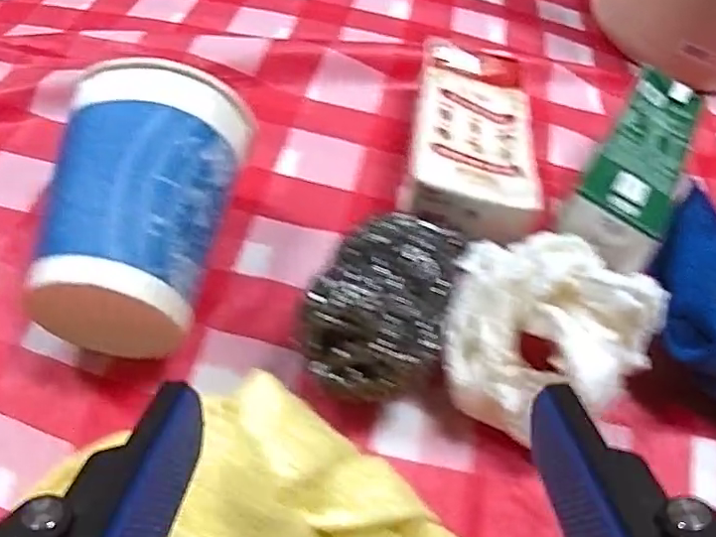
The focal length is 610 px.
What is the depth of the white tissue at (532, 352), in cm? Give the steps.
True size ≈ 6.7 cm
Edges: (494, 427), (589, 244)
Size in the image = √((589 − 494)² + (427 − 244)²) = 206 px
Depth = focal length × true size ÷ size in the image = 610 × 6.7 ÷ 206 = 19.8 cm
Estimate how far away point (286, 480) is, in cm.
13.9
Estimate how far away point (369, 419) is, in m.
0.20
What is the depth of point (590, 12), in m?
0.42
